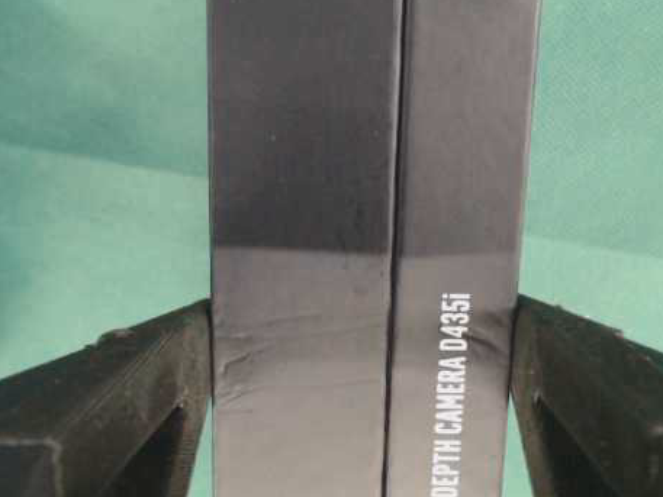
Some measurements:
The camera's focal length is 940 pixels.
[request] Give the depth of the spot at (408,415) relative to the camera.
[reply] I'd say 15.2 centimeters.
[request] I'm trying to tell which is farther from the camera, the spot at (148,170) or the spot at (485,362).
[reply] The spot at (148,170) sits farther back.
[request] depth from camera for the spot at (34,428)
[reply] 10.0 centimeters or so.
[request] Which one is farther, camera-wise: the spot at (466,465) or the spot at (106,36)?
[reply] The spot at (106,36) is the farther one.
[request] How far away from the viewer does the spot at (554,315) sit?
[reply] Depth: 13.9 centimeters.
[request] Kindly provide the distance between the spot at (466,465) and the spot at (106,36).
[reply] Somewhere around 17.0 centimeters.
